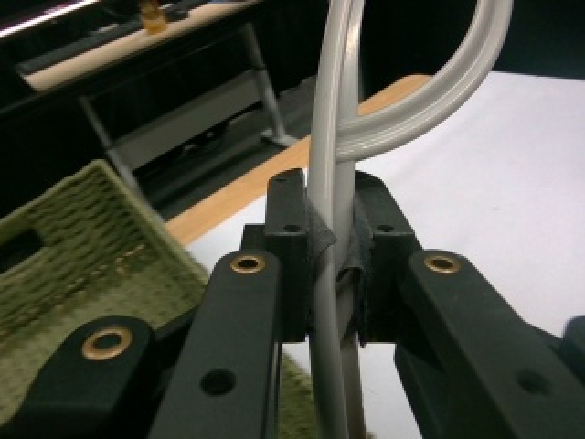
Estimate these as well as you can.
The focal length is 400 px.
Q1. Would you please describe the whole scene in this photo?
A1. A black two-fingered gripper is holding a looped, pale grey cable-like strip above a work surface with a white covering and a wooden edge. A green woven basket sits on the left. In the dark background there is another table with metal legs and a small amber-coloured object on top.

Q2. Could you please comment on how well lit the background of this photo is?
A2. The background is rather dark, especially beneath and behind the far table.

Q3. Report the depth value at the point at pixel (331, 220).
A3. 94 millimetres.

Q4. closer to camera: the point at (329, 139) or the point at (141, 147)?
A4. The point at (329, 139).

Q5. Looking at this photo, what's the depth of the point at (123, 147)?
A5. 1580 millimetres.

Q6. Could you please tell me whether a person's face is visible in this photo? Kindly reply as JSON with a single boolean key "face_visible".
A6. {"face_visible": false}

